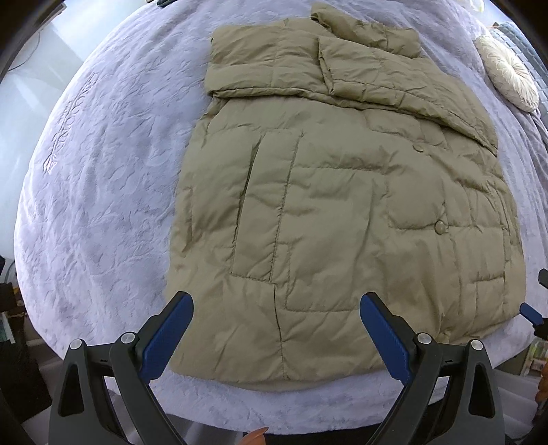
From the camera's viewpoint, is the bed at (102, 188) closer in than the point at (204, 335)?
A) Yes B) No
B
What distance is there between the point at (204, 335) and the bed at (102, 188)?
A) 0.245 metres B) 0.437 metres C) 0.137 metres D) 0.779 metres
A
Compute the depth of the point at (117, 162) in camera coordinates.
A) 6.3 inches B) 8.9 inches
B
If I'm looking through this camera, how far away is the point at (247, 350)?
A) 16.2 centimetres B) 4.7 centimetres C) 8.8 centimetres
A
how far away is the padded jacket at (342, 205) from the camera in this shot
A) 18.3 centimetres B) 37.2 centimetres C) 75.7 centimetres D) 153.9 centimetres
A
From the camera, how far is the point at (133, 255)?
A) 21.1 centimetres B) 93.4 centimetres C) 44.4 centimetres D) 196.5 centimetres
A
